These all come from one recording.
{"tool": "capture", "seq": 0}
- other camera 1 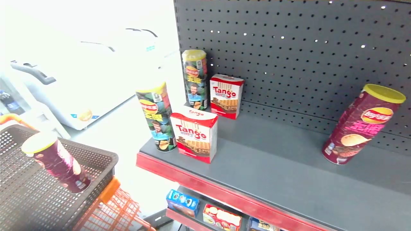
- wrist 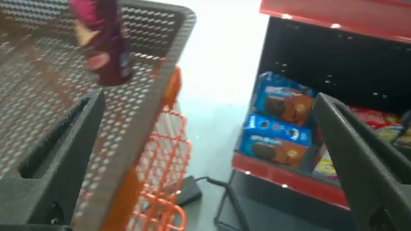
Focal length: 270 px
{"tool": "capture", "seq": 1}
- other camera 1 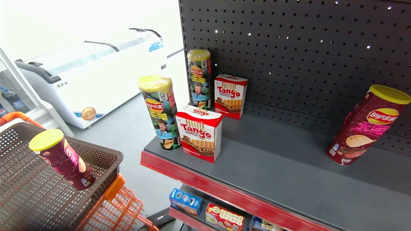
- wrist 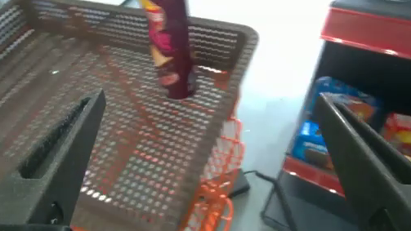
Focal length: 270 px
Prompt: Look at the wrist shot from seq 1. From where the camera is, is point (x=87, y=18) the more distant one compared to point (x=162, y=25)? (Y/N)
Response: Y.

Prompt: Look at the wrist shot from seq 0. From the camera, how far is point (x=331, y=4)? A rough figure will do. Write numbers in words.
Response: Thirty-four centimetres.

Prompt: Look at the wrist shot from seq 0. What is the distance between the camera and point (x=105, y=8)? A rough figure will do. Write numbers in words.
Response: Twenty-nine centimetres.

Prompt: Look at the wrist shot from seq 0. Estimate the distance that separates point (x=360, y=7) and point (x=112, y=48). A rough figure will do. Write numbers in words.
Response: Thirty-one centimetres.

